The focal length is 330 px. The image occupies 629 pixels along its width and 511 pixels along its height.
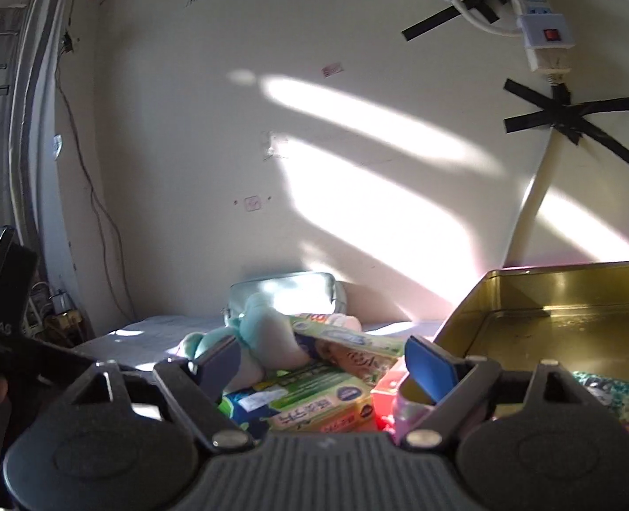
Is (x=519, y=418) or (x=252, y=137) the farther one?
(x=252, y=137)

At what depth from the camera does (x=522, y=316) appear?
35.1cm

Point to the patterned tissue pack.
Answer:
[613,393]

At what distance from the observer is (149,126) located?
0.65 metres

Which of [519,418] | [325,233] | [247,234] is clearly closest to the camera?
[519,418]

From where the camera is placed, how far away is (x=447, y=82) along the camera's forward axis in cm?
35.7

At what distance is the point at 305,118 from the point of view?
46.7cm

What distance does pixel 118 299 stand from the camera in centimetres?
82.6

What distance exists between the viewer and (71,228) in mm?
729

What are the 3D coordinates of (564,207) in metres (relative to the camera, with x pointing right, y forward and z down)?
(0.310, 0.318, -0.063)

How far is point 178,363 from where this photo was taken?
0.09 metres

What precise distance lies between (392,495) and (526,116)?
42.6cm

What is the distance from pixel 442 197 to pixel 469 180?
0.04m

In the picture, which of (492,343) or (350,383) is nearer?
(350,383)

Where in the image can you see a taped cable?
(529, 197)

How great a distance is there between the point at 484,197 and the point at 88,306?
0.96 meters

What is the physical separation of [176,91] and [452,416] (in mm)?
730

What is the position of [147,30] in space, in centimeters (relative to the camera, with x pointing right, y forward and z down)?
(-42.7, 60.6, -57.1)

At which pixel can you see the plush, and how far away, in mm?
(266, 337), 285 mm

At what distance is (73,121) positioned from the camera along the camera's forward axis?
2.360 ft
